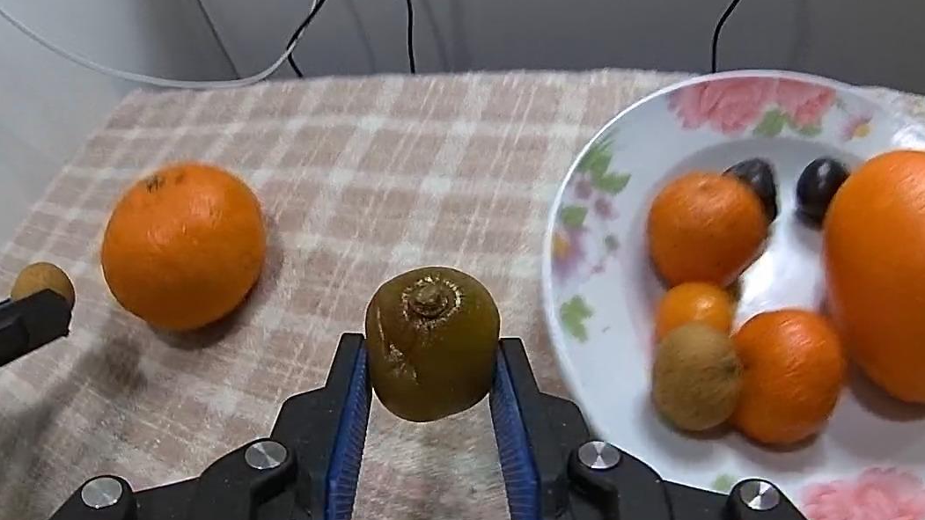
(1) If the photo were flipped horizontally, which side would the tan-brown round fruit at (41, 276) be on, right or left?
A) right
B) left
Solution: A)
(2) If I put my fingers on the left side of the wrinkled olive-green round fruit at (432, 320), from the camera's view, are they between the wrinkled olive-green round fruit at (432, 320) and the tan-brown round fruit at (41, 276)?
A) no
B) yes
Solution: B)
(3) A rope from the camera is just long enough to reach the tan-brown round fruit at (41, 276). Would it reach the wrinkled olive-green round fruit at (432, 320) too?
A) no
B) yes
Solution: B)
